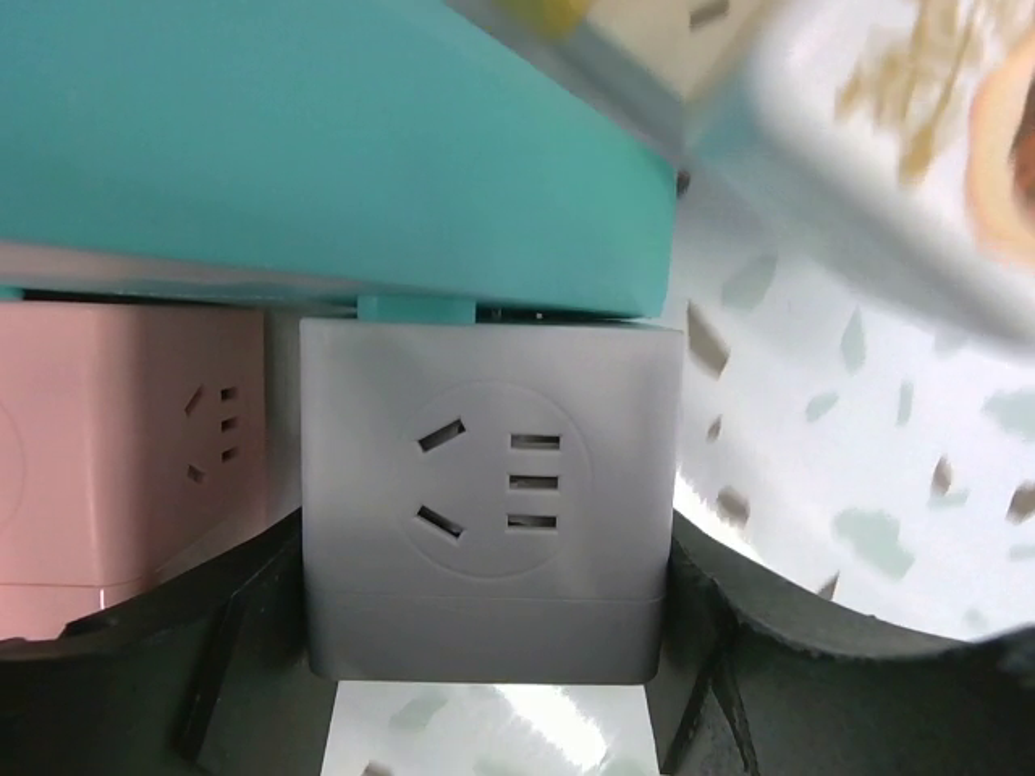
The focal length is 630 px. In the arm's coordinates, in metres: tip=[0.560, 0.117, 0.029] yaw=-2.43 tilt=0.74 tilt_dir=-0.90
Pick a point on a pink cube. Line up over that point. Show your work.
Pink cube: at (135, 403)
Spot straight below the gripper: (493, 497)
Error right in the image ~ -0.059 m
Error up in the image ~ 0.027 m
Image right, in the arm's axes = (cos(yaw), sin(yaw)) = (cos(-2.43), sin(-2.43)) = (-0.757, -0.653)
Image up, in the arm's axes = (-sin(yaw), cos(yaw)) = (0.653, -0.757)
Move = error right * image right + error up * image up = -0.059 * (-0.757, -0.653) + 0.027 * (0.653, -0.757) = (0.062, 0.018) m
Target = tip + move = (0.560, 0.117) + (0.062, 0.018) = (0.622, 0.135) m
Distance to move = sqrt(0.062**2 + 0.018**2) = 0.065 m
Lined up already (within 0.02 m)? 0.065 >= 0.02, so no
